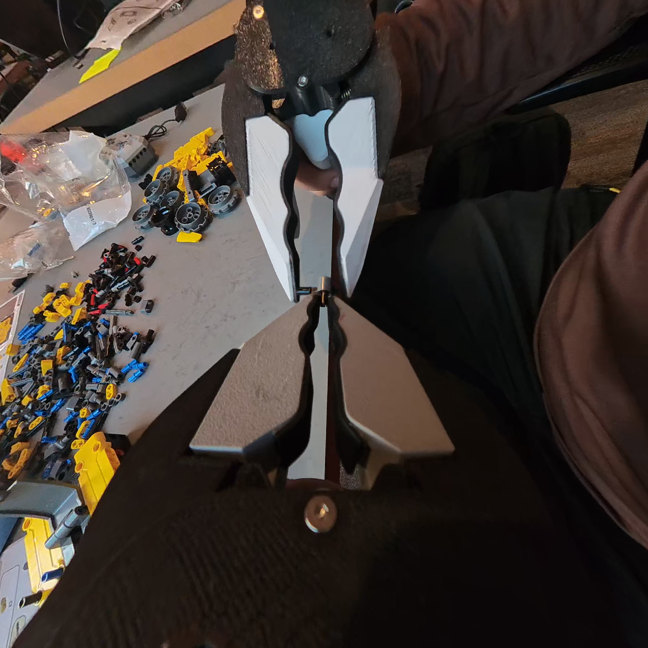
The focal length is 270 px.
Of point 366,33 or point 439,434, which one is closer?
point 439,434

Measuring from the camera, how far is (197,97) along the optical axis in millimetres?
504

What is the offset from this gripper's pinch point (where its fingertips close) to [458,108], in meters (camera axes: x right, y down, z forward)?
(0.120, -0.178, 0.090)

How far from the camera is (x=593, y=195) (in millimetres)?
273

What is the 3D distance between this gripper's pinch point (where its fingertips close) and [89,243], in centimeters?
43.6

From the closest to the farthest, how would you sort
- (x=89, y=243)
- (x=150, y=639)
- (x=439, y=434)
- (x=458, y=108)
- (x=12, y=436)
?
(x=150, y=639)
(x=439, y=434)
(x=458, y=108)
(x=12, y=436)
(x=89, y=243)

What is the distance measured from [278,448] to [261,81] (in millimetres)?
175

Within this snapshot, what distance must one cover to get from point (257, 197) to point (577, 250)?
10.46 inches

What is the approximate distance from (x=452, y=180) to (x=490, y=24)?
463mm

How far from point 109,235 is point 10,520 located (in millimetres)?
338

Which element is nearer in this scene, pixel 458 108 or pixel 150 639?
pixel 150 639

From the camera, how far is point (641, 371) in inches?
5.66

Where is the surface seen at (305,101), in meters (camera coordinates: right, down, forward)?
(-0.010, -0.120, 0.147)

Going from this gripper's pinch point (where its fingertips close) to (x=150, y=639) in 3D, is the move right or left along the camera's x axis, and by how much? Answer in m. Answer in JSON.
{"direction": "left", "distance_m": 0.024}

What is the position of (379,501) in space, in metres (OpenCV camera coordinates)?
(0.010, 0.034, 0.052)

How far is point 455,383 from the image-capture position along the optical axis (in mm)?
291

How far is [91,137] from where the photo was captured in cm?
39.5

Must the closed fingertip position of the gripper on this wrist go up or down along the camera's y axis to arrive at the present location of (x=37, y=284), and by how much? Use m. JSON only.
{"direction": "up", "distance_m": 0.044}

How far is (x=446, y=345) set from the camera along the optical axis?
30.0 cm

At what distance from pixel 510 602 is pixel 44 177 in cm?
61.8

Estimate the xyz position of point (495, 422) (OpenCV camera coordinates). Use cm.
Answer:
(16.9, 9.6, 26.7)

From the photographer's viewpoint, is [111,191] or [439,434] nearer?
[439,434]

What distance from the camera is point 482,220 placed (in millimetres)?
287

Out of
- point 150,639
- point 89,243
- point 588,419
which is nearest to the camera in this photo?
point 150,639

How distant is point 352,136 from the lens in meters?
0.140

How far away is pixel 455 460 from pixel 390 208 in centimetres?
118.8

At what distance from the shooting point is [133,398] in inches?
9.62
